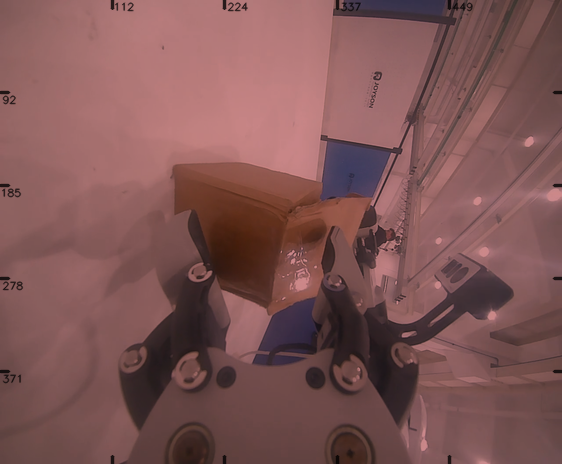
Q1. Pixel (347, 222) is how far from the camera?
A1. Pixel (347, 222) sits about 15.1 centimeters away.

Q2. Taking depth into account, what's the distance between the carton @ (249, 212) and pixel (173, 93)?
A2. Estimated: 7.9 centimeters.

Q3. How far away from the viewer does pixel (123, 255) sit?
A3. Depth: 11.5 centimeters.

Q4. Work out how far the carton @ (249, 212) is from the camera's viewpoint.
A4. Depth: 11.6 centimeters.

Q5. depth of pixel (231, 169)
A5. Approximately 15.0 centimeters.

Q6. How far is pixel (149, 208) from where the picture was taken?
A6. I'd estimate 12.3 centimeters.

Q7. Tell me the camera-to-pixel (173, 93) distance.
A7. About 11.3 centimeters.

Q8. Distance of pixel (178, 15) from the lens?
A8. Roughly 9.9 centimeters.

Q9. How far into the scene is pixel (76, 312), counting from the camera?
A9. Maybe 9.9 centimeters.

